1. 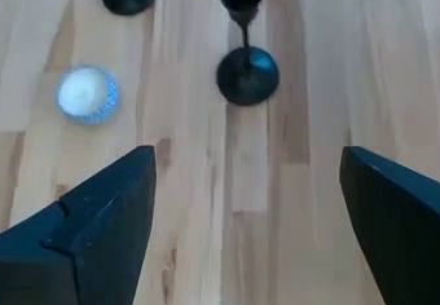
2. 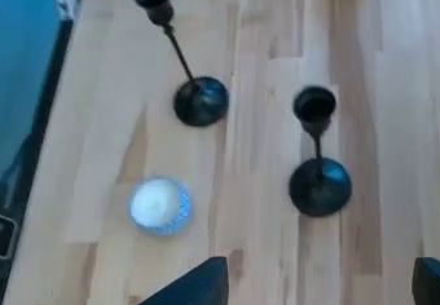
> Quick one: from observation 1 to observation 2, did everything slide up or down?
Down.
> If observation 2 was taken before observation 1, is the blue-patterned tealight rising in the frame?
Yes.
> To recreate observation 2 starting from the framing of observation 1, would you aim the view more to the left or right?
Left.
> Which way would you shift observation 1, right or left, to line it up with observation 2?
Right.
